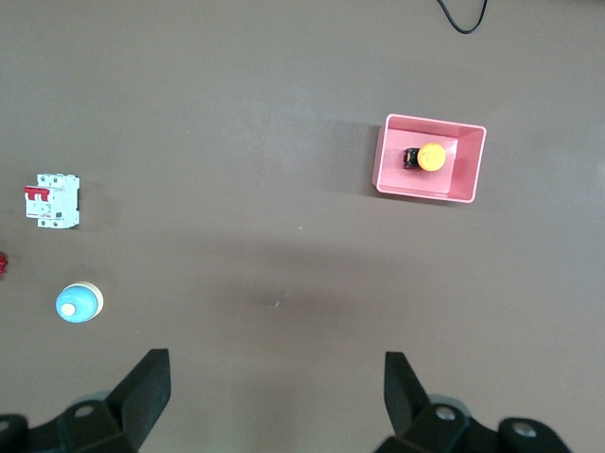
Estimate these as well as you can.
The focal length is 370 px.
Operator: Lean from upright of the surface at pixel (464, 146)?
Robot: Around 7°
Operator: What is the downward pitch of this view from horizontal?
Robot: Around 82°
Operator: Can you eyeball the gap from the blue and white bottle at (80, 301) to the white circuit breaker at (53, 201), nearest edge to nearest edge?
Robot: Around 9 centimeters
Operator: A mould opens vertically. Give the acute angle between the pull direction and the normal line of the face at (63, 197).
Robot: Around 83°
